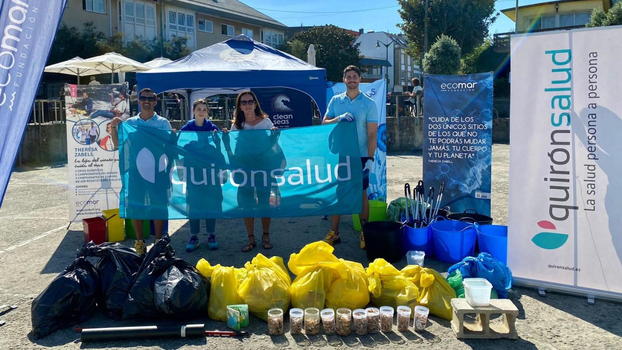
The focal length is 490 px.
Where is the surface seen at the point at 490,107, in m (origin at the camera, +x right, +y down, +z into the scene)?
(2.36, -0.88, 6.50)

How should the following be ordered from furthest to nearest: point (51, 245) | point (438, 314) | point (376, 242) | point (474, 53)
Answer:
point (474, 53), point (51, 245), point (376, 242), point (438, 314)

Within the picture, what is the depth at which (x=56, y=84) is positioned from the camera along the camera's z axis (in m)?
25.8

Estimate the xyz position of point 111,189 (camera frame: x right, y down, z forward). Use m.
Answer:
(-2.84, 0.21, 7.05)

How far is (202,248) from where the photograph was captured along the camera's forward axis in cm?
597

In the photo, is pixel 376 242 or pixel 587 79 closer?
pixel 587 79

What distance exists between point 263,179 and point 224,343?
7.38 feet

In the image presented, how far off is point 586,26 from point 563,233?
32.6 meters

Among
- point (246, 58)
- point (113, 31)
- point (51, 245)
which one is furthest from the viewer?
point (113, 31)

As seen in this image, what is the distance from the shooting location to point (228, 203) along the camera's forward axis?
18.0 ft

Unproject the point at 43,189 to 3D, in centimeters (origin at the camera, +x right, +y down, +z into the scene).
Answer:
(-567, 31, 1048)

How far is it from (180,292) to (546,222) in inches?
125

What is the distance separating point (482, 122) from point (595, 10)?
2858 centimetres

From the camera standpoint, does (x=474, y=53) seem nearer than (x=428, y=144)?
No

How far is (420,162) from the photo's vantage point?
13.9 m

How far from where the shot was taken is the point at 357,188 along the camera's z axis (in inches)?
215

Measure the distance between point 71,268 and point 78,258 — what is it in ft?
0.32

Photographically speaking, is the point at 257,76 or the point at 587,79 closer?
the point at 587,79

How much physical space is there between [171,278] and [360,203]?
2.31 m

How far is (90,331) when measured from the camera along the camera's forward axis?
3.57 metres

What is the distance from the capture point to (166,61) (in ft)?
55.8

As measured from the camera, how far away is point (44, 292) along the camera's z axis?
3785 millimetres

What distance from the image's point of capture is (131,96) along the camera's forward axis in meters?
12.4
